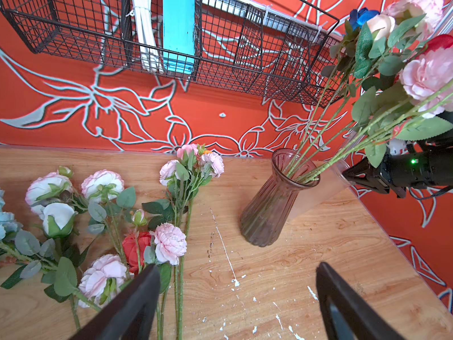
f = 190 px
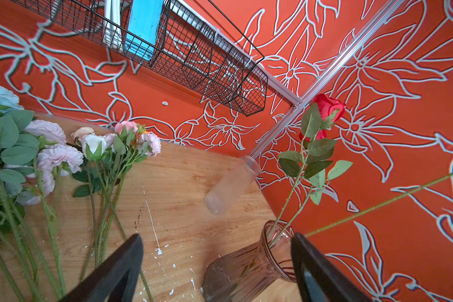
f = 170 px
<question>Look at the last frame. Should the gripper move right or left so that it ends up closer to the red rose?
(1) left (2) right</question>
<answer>2</answer>
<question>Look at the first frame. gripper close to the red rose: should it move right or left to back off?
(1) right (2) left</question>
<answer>1</answer>
